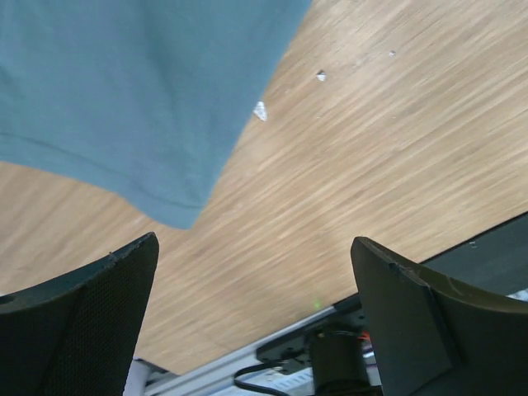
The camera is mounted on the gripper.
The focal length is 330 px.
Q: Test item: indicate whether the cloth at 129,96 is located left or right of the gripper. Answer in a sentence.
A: To center on the cloth at 129,96, the arm must translate left.
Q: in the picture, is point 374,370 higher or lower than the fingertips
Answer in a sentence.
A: Point 374,370 is lower in the picture.
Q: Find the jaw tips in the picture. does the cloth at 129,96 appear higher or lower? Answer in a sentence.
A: In the picture, the cloth at 129,96 appears higher than the jaw tips.
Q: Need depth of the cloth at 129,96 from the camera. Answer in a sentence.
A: From where the picture was taken, the cloth at 129,96 is about 0.218 m away.
